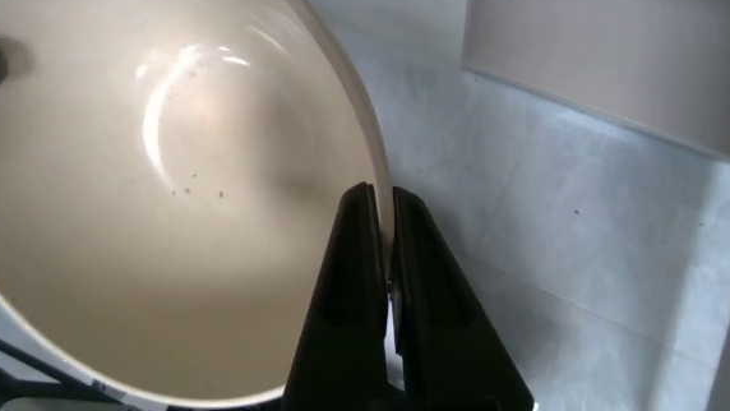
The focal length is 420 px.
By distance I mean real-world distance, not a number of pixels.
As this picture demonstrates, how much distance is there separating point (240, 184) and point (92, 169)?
2.52 inches

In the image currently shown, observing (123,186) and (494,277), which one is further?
(494,277)

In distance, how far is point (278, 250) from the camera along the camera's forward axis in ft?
0.545

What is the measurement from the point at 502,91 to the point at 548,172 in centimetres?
13.9

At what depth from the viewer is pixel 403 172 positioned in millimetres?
678

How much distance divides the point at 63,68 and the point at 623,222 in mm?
673

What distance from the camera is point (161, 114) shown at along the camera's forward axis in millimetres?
168

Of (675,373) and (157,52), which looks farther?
(675,373)

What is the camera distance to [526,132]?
63.1 cm

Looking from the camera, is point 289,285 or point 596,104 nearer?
point 289,285

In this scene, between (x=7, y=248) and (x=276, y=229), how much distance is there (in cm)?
10.2

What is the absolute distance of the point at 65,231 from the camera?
0.542ft

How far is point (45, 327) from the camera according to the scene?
5.87 inches

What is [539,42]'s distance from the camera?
1.725 ft

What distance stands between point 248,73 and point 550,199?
581 millimetres

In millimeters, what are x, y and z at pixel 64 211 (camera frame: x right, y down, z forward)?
(-124, 2, 166)

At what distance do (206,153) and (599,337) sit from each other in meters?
0.659

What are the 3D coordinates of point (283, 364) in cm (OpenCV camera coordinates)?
(-2.8, 5.5, 14.3)

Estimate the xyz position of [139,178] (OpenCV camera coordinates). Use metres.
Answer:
(-0.096, -0.012, 0.175)

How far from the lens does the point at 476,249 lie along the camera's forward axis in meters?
0.662

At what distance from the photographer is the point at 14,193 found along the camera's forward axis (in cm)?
15.7
